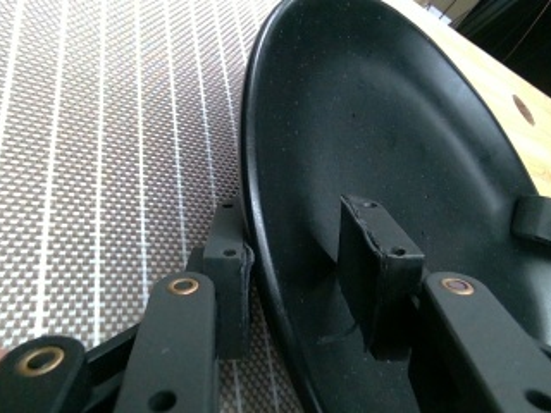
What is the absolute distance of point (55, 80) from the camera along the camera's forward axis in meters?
0.116

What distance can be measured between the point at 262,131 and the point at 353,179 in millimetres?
68

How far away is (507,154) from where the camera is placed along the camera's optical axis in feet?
0.714

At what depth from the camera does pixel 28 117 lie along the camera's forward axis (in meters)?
0.106

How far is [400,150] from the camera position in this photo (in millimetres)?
190

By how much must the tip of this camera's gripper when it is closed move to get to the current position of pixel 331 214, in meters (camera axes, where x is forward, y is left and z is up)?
(0.016, -0.014, 0.005)

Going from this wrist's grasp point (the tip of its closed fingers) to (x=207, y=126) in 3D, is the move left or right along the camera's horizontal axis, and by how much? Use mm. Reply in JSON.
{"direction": "left", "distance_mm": 32}

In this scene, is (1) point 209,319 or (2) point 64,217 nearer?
(1) point 209,319

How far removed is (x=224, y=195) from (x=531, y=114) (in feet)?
1.658

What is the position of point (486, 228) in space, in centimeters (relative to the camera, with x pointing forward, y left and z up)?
(20.7, -11.5, -1.2)

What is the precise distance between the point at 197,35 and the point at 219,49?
0.45 inches

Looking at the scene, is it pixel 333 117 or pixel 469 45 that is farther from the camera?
pixel 469 45

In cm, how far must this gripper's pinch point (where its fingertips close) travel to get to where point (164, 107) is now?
6.8

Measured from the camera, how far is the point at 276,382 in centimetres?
10.5

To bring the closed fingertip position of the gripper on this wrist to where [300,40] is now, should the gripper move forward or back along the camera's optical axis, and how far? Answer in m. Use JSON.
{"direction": "forward", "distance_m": 0.029}

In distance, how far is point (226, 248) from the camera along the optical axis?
76mm

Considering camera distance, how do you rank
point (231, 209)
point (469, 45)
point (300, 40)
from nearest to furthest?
point (231, 209) → point (300, 40) → point (469, 45)

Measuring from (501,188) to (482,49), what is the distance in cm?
151.1

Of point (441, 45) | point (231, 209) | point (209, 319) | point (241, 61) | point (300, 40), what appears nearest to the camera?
point (209, 319)

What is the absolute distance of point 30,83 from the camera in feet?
0.362

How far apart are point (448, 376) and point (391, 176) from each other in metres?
0.127

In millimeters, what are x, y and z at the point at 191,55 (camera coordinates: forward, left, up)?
(157, 36, 64)

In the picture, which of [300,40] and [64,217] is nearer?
[64,217]

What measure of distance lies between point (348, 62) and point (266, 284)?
0.447 feet

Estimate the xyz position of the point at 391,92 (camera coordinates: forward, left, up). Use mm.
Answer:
(196, -60, 59)

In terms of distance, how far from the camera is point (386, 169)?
0.582ft

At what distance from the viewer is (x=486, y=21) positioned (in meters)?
1.386
